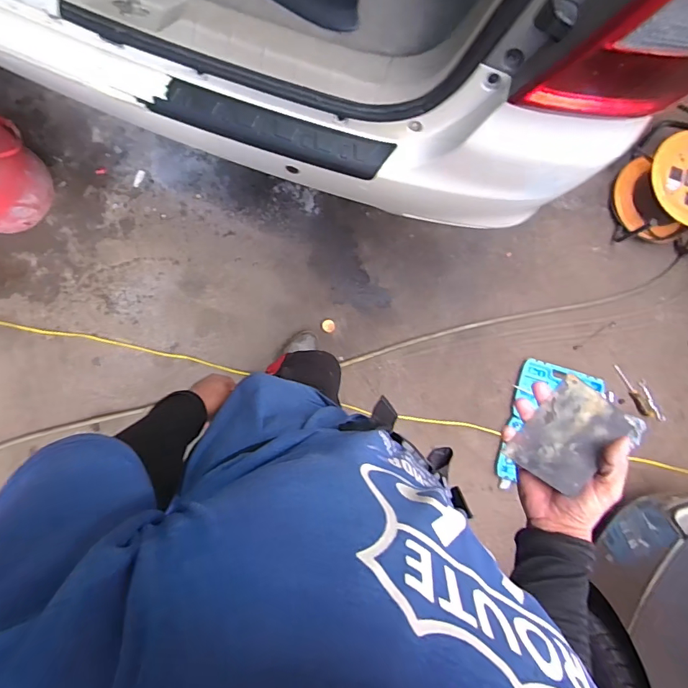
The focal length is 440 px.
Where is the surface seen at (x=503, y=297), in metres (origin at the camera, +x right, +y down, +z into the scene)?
(0.537, -0.156, 1.466)

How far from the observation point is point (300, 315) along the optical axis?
1404 mm

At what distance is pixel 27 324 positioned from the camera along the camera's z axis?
133.1cm

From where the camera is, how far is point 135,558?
0.550ft

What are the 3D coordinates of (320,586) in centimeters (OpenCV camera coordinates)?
(-0.9, 9.4, 16.9)

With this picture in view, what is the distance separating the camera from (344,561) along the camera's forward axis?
18.6cm

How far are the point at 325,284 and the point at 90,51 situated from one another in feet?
2.721

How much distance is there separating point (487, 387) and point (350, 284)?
0.575 m

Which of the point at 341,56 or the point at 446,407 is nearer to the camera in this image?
the point at 341,56

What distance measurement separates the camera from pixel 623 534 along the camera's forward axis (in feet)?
4.428

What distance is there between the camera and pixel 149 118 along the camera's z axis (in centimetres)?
77.0

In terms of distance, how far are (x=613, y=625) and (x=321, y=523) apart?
3.970ft

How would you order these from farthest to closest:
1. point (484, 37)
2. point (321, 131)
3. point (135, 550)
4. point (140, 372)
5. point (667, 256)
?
point (667, 256)
point (140, 372)
point (321, 131)
point (484, 37)
point (135, 550)

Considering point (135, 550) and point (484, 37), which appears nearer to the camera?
point (135, 550)

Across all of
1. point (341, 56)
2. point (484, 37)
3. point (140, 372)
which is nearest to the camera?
point (484, 37)

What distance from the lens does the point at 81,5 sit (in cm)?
68.1

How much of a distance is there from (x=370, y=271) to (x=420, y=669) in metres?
1.326

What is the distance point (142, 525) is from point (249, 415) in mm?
296

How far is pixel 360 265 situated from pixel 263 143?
0.687 meters

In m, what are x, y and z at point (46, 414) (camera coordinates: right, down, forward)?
(-0.887, 0.210, 1.298)

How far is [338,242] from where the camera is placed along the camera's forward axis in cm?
142.1

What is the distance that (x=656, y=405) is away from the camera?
5.064 feet
